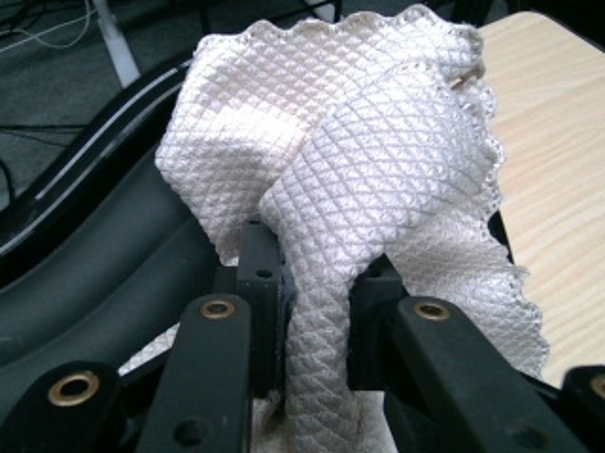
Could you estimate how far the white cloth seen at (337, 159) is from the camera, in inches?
3.5 inches
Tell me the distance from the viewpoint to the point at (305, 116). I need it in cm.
11.4 centimeters
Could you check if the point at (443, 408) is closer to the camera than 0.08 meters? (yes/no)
yes
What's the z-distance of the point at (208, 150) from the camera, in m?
0.107 meters
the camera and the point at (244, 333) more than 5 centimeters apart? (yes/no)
yes
